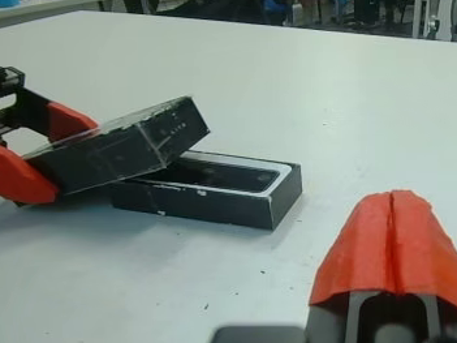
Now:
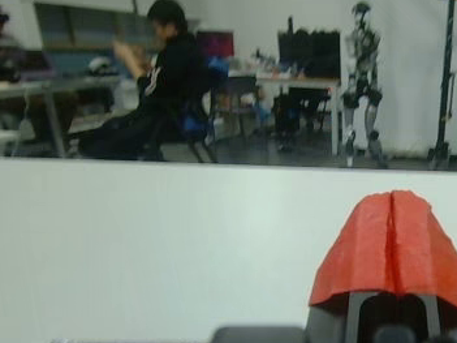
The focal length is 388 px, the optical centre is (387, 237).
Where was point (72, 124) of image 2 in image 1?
[160, 2]
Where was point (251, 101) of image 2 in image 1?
out of view
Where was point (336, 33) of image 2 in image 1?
out of view
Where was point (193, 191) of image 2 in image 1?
[271, 46]
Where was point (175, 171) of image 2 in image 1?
[254, 28]
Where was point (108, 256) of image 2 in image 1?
[192, 91]
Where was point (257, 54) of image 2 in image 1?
out of view
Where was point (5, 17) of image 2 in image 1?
out of view
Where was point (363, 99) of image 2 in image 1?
out of view
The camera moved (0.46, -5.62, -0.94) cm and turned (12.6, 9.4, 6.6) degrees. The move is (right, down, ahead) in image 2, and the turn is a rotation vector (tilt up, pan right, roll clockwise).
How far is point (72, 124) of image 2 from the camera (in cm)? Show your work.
Same point in image 1: (160, 2)
Lens distortion: small
Without the rotation = (160, 2) rotated by (-12.6, -9.4, -6.6) degrees = (71, 117)
Shift in y = 117 − 124 = -7 px, too small to triangulate
Depth ≈ 274.9 cm
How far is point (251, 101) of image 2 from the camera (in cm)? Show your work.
Same point in image 1: out of view, so can't triangulate
Depth ≈ 363.0 cm
